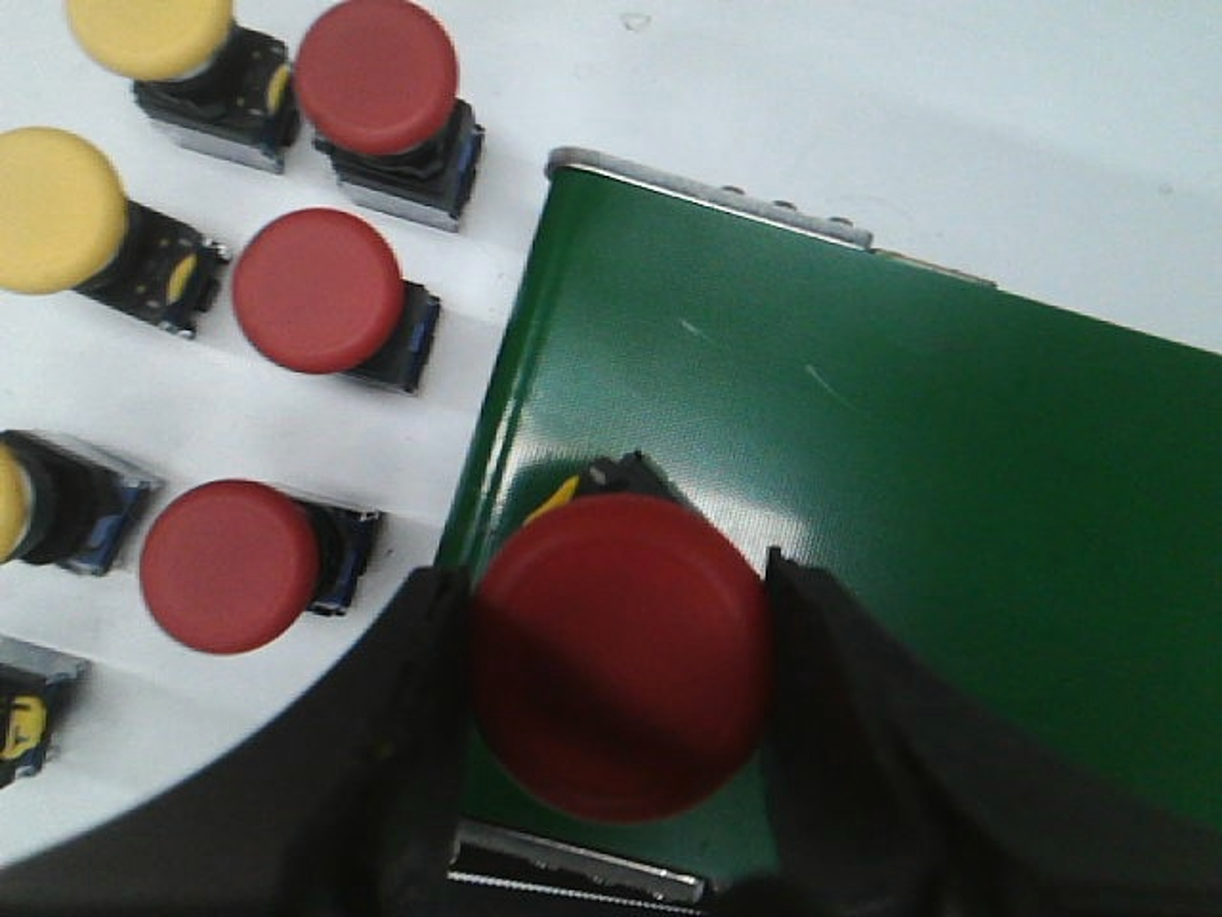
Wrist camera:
Which is closer to the camera if you compare the yellow button at (62, 190) and the red button at (621, 650)? red button
how wide would u say the red button at (621, 650) is
Report lengths in cm. Just the number. 3.6
